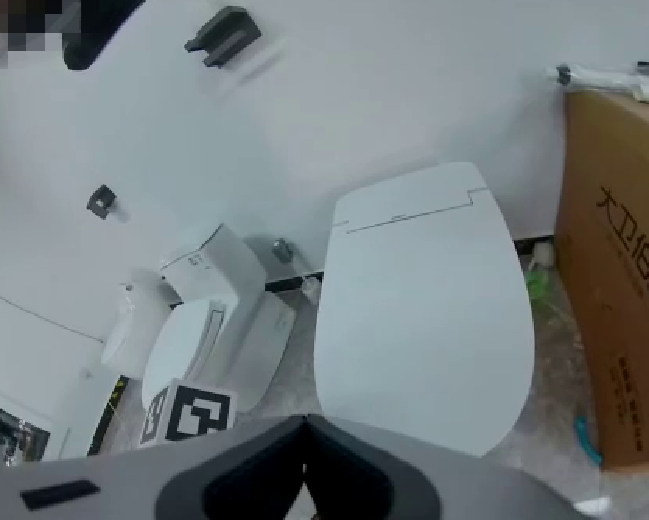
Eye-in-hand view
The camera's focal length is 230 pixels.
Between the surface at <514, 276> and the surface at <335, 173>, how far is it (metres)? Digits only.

0.646

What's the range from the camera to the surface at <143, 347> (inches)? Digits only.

48.6

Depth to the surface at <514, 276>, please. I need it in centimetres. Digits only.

34.3

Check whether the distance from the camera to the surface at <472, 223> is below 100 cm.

yes

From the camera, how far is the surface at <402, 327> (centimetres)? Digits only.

37.9

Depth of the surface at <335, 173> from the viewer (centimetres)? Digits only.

82.7

